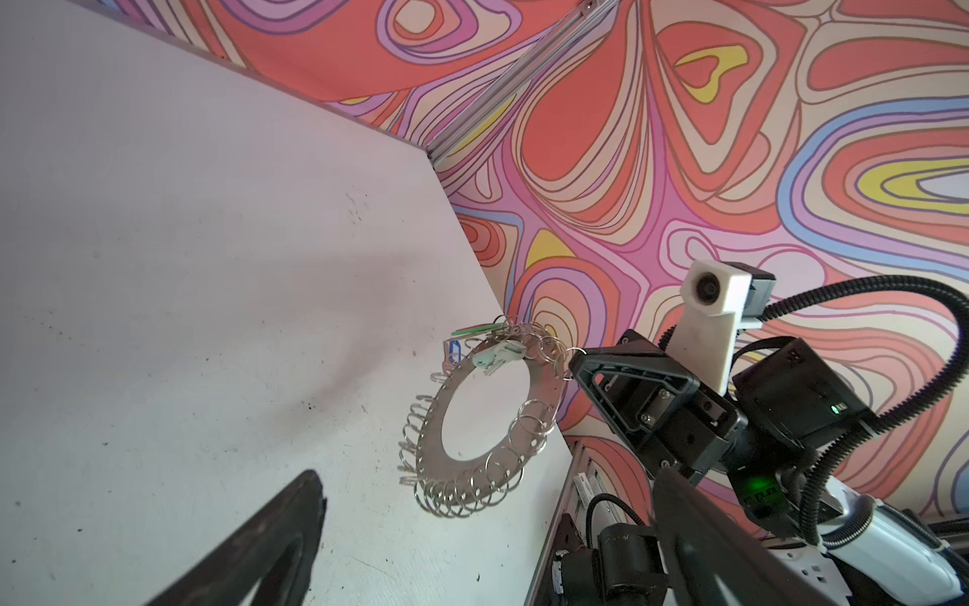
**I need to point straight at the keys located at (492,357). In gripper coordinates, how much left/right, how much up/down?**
Right: 0.6 centimetres, down: 7.2 centimetres.

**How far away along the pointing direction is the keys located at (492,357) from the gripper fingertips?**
Approx. 15.8 centimetres.

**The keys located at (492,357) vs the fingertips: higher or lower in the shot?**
Higher.

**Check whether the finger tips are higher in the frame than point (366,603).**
Yes.

